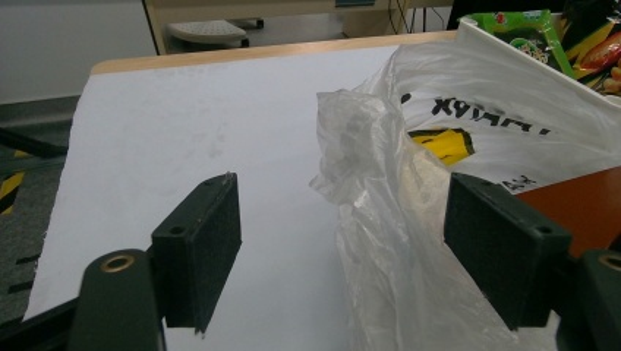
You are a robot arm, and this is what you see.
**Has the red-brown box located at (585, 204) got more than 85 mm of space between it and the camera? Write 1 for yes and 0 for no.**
1

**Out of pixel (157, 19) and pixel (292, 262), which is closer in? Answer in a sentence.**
Between pixel (157, 19) and pixel (292, 262), the one more in the foreground is pixel (292, 262).

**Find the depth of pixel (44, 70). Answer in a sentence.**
The z-distance from the camera to pixel (44, 70) is 1161 mm.

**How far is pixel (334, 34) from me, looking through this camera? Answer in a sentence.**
In this image, the depth of pixel (334, 34) is roughly 2032 mm.

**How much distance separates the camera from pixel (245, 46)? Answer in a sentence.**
The distance from the camera to pixel (245, 46) is 1811 mm.

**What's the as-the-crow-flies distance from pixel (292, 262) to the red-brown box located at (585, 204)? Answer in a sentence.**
Taking depth into account, pixel (292, 262) and the red-brown box located at (585, 204) are 181 mm apart.

